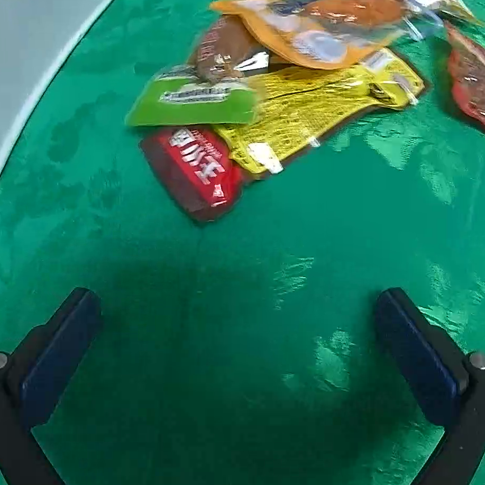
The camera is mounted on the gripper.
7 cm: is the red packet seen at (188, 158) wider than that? no
